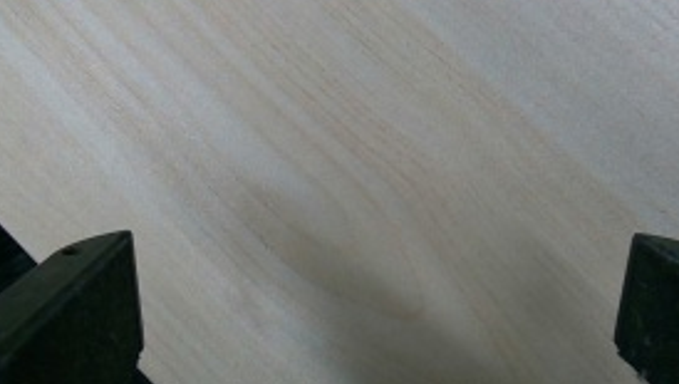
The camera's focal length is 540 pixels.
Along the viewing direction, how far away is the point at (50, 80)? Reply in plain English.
13.8 centimetres.
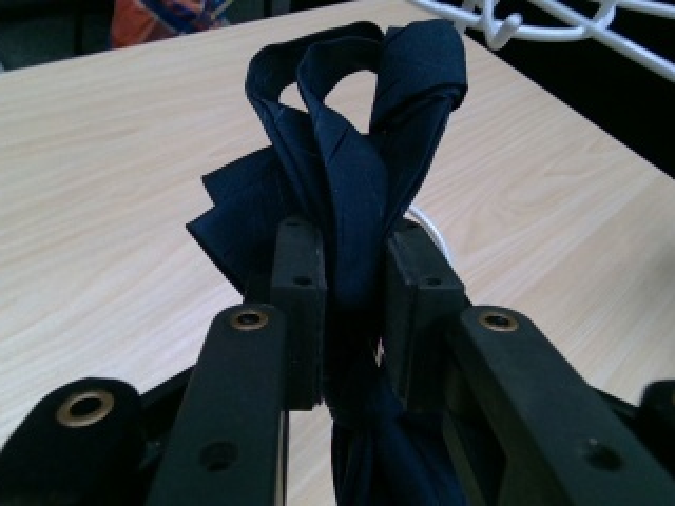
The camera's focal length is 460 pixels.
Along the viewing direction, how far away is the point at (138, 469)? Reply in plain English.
6.1 centimetres.
